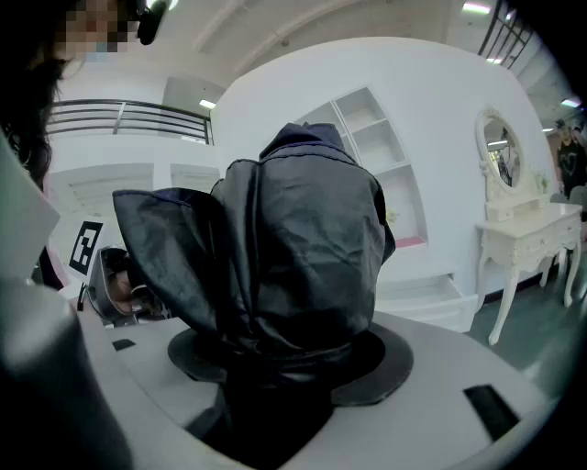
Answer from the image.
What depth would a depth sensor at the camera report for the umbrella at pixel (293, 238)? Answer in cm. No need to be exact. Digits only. 7
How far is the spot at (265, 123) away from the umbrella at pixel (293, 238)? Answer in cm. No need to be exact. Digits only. 184
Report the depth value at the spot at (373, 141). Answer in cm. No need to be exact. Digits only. 88
